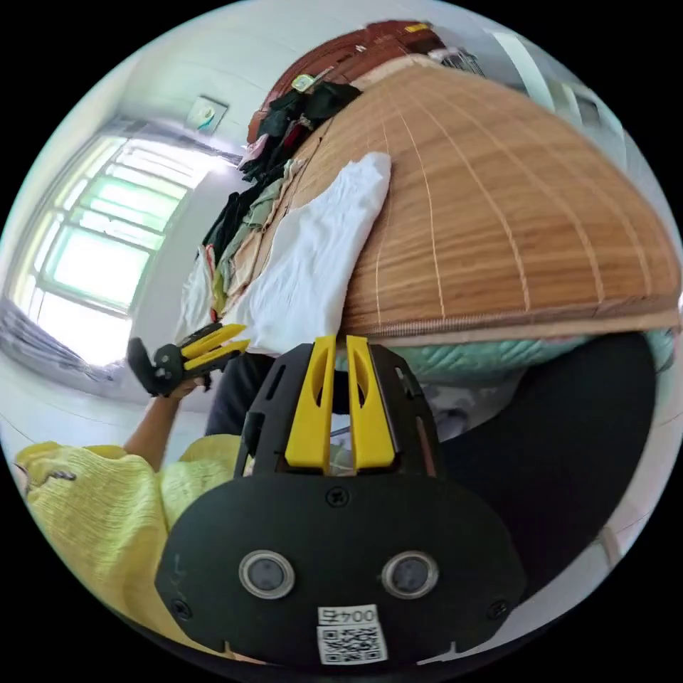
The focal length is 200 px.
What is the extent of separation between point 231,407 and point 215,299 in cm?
64.7

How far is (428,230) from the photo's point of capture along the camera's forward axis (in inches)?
8.82

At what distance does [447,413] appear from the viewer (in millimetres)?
803

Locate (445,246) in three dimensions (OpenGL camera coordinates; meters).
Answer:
(0.119, 0.119, -0.199)

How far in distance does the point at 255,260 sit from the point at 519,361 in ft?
3.03

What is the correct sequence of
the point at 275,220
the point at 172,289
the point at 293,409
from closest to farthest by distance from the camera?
the point at 293,409
the point at 275,220
the point at 172,289

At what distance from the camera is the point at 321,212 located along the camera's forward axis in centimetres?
43.0

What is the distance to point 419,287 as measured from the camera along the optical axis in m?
0.21

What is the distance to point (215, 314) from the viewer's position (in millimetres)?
842

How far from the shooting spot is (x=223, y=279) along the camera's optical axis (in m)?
0.86

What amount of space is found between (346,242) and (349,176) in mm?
244

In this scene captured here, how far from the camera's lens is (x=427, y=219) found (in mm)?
234

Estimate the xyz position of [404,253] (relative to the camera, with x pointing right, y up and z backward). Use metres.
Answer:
(0.079, 0.123, -0.238)

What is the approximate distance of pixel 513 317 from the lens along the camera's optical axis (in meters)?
0.14

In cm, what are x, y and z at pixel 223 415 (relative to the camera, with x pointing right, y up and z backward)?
(-31.5, -17.4, -44.5)

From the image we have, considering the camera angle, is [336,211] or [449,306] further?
[336,211]

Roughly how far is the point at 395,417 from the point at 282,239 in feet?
1.82

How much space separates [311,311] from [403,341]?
0.14 metres

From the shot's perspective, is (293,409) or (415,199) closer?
(293,409)

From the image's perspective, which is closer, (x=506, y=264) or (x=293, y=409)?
(x=293, y=409)

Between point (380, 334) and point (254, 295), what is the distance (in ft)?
1.17

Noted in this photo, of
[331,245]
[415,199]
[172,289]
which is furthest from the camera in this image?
[172,289]

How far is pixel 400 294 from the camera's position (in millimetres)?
228
